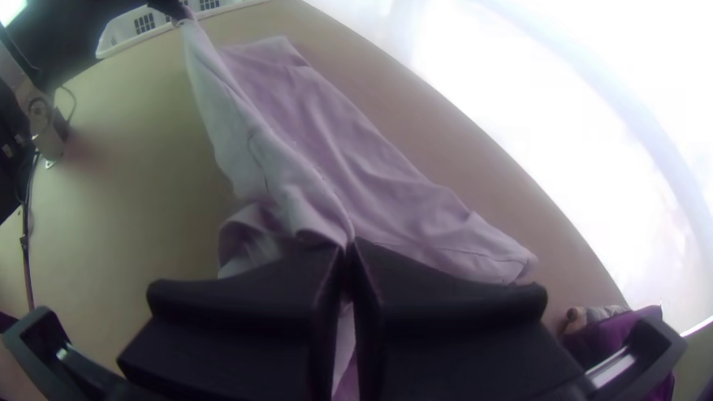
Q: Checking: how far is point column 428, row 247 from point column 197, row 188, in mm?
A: 266 mm
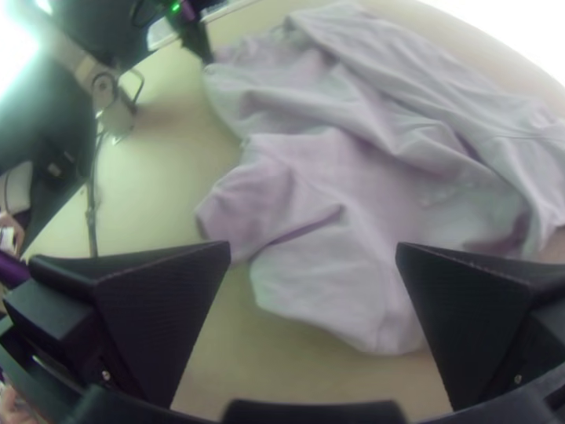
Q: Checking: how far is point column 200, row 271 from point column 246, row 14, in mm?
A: 671 mm
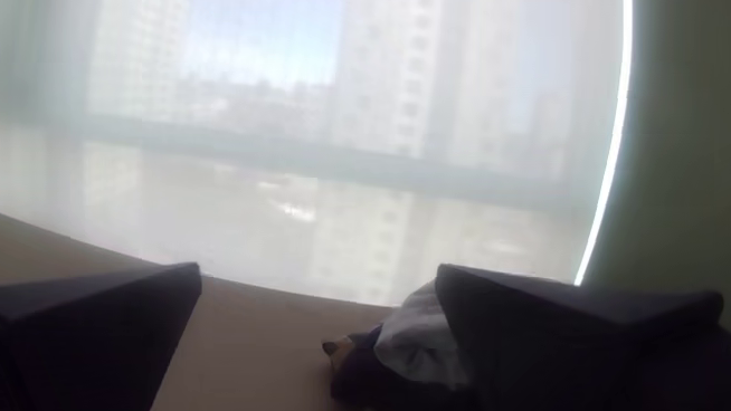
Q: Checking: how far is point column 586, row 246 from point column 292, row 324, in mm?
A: 664 mm
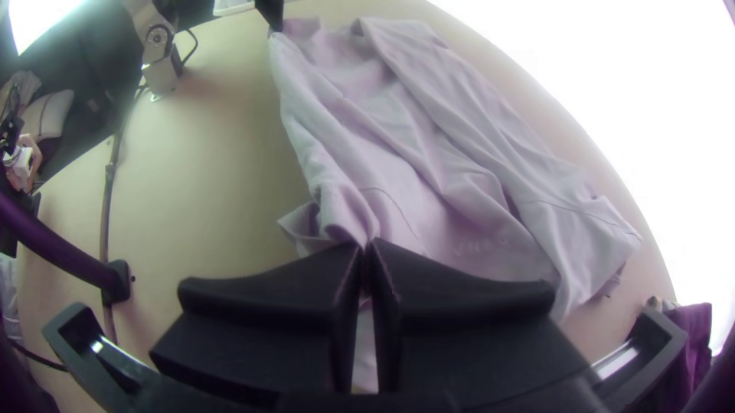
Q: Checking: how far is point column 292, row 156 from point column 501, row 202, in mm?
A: 215 mm
